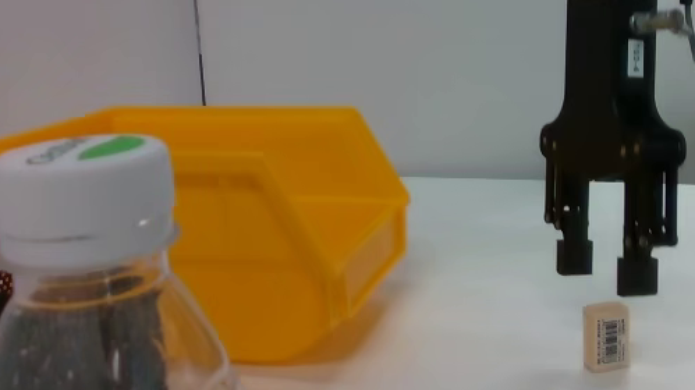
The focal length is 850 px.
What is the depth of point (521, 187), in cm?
77.7
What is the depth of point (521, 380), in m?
0.43
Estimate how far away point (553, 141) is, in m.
0.41
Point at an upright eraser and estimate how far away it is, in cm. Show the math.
Pixel: (606, 334)
Edges: (605, 302), (605, 371)
Size in pixels = 371 - 302 = 69 px
Actual size ≈ 3.6 cm
Depth = focal length × actual size / size in pixels = 850 × 3.6 / 69 = 44.3 cm
